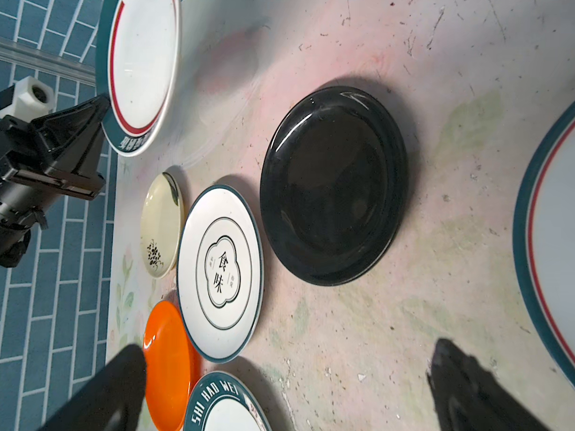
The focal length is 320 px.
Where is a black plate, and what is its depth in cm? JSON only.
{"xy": [332, 185], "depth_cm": 26.7}
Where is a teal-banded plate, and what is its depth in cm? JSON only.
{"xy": [138, 33], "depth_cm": 30.7}
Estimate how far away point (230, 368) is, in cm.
34.8
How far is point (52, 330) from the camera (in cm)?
65.5
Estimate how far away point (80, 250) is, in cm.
72.0
